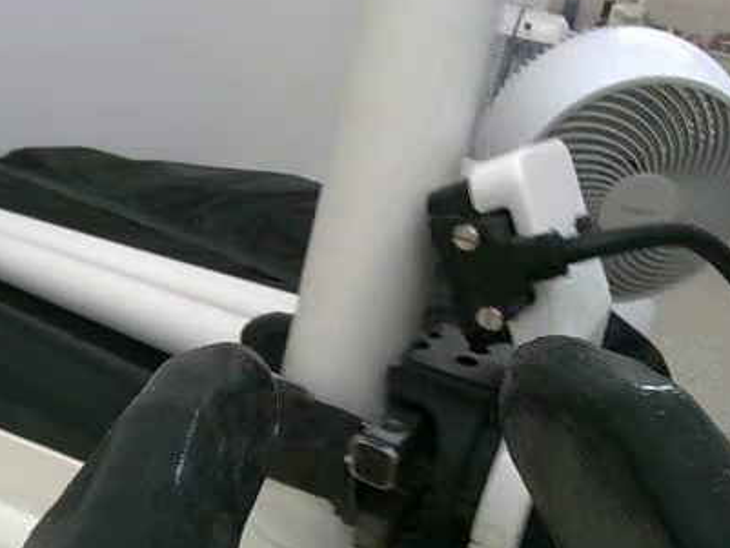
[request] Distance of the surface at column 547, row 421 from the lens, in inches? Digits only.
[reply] 3.3
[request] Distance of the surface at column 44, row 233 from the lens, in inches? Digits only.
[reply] 18.7
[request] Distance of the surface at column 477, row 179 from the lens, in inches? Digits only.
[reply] 7.8
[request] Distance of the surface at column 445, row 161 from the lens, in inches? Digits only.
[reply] 8.0
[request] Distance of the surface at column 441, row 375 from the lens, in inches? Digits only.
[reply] 8.0
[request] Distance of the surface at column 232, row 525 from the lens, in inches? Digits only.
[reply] 3.0
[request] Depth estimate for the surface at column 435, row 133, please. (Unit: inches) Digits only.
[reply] 7.9
